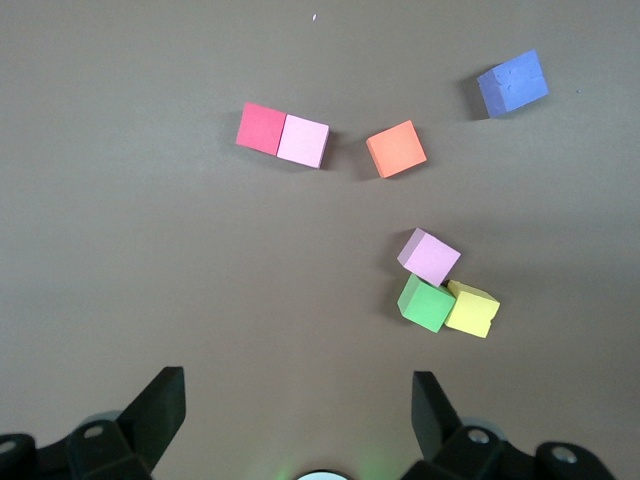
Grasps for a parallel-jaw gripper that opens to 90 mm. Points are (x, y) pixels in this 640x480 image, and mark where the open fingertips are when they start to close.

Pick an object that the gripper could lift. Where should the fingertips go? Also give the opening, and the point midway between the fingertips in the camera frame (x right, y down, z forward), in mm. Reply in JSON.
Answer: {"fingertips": [[502, 58], [517, 114]], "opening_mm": 81, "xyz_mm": [263, -222, 542]}

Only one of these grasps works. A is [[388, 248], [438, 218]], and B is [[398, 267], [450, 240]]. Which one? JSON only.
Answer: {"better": "B", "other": "slips"}

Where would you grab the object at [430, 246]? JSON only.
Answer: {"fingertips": [[399, 266], [454, 242]]}

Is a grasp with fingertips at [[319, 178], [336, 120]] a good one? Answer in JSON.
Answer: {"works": false, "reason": "off_balance"}

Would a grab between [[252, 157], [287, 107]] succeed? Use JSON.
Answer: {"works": true}

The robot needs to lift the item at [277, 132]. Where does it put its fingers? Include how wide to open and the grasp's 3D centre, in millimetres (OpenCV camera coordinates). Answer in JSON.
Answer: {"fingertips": [[277, 164], [292, 110]], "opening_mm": 80, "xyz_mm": [-56, -155, 564]}

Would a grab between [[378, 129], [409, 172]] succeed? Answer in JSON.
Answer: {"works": true}

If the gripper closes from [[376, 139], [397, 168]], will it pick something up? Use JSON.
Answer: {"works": false, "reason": "too_narrow"}

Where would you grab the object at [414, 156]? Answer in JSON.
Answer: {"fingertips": [[367, 162], [421, 138]]}

